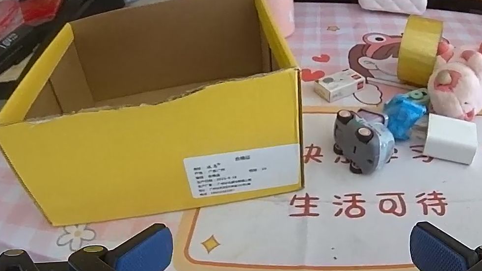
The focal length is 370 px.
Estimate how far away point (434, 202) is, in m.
0.293
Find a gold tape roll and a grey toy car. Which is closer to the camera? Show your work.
Gold tape roll: pixel (423, 32), depth: about 38.7 cm
Grey toy car: pixel (365, 143), depth: about 30.1 cm
Depths: 30.1 < 38.7
Answer: grey toy car
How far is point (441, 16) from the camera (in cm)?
62.3
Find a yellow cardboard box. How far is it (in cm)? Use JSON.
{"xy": [172, 105], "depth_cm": 23.5}
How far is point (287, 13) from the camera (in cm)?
52.8
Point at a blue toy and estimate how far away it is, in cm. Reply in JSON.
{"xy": [404, 110], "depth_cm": 33.7}
